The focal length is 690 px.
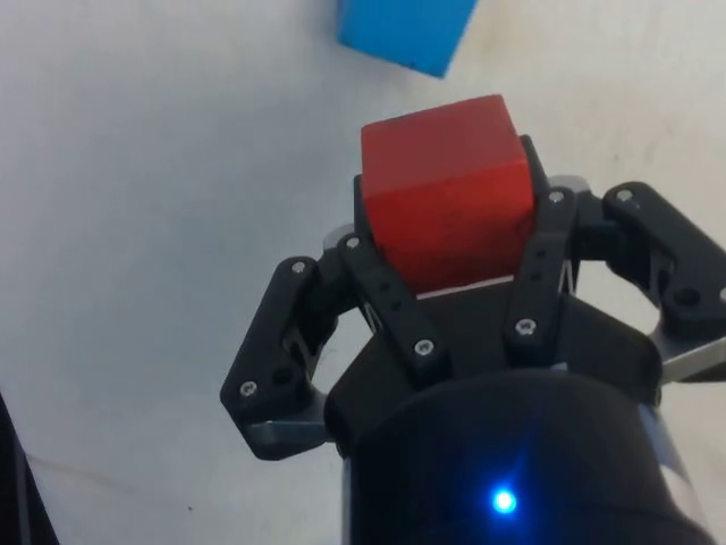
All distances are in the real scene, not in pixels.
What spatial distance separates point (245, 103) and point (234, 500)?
1.145 feet

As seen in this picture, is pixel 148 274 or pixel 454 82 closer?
pixel 454 82

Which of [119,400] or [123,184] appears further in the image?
[119,400]

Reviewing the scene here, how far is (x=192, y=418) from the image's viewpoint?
20.14 inches

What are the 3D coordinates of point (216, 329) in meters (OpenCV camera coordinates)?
(-0.099, 0.030, 0.457)

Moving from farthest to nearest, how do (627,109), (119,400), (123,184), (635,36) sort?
(119,400) > (123,184) > (627,109) > (635,36)

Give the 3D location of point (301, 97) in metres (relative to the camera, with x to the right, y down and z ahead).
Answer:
(-0.033, -0.097, 0.357)

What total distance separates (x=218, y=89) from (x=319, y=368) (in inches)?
8.09

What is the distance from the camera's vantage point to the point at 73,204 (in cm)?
39.7

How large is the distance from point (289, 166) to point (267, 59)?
60 millimetres

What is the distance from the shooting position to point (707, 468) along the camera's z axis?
546mm

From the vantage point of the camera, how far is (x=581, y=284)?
434 mm

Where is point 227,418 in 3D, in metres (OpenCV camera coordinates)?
(-0.102, 0.099, 0.512)

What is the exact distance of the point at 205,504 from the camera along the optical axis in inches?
22.74

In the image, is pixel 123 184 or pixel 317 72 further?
pixel 123 184

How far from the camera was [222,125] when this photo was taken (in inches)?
14.44

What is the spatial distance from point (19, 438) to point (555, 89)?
17.73 inches

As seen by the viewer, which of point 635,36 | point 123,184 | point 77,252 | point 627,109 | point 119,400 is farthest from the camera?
point 119,400

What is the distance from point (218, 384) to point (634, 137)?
0.312 m

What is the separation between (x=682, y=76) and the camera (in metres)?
0.351

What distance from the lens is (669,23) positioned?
33.4 cm

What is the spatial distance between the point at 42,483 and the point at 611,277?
1.511ft

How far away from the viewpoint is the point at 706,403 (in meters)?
0.501
